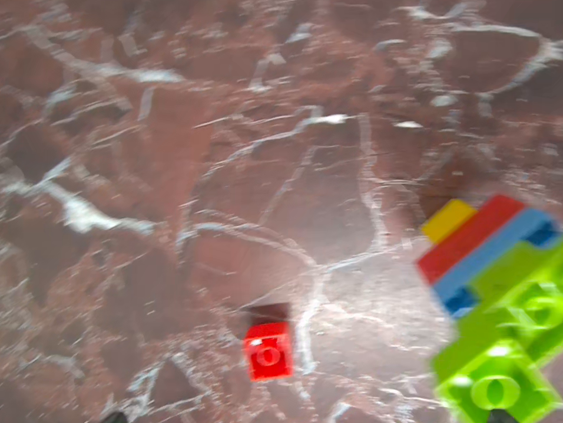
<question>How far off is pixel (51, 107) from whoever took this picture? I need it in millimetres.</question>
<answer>297 mm</answer>
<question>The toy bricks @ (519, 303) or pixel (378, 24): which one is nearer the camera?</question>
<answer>the toy bricks @ (519, 303)</answer>
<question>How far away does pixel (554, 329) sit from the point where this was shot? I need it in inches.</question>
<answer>6.2 in</answer>
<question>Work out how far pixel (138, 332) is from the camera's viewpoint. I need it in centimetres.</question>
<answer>32.5 cm</answer>
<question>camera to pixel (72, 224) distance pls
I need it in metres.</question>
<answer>0.313 m</answer>
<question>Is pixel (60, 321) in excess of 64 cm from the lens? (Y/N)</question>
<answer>N</answer>
